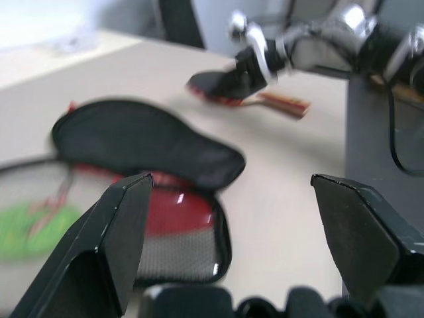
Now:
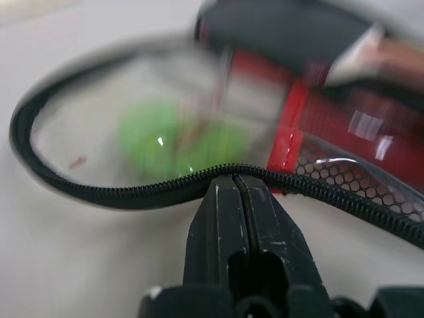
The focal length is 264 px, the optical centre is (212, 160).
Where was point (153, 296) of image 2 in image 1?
on the gripper
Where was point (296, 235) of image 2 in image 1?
on the gripper
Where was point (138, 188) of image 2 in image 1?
out of view
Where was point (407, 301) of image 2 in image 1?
on the gripper
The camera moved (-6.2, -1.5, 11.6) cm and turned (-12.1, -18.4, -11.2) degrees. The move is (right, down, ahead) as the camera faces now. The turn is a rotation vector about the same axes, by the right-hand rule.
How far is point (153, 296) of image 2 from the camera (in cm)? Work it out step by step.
Same point in image 1: it moves with the camera, so can't triangulate
Depth ≈ 5.2 cm
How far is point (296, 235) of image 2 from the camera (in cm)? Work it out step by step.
Same point in image 1: it moves with the camera, so can't triangulate
Depth ≈ 6.5 cm
